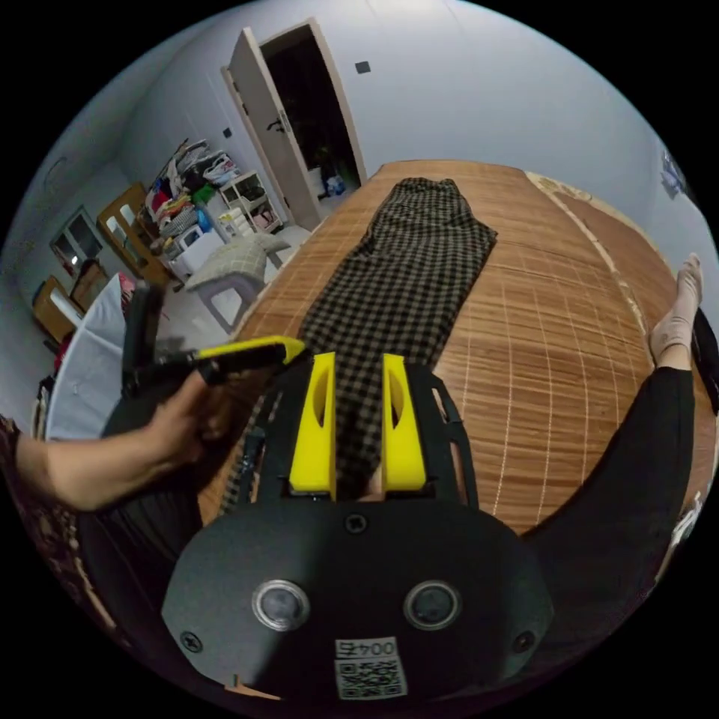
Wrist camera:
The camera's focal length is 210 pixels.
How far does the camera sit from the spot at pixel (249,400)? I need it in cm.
29.6 centimetres
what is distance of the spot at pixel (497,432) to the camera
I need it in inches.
8.1 inches
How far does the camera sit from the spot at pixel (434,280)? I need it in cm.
31.7 centimetres
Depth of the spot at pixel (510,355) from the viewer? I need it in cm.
24.3 centimetres
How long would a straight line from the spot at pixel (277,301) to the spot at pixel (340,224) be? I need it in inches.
12.5 inches
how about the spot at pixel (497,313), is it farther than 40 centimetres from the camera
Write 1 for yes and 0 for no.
0
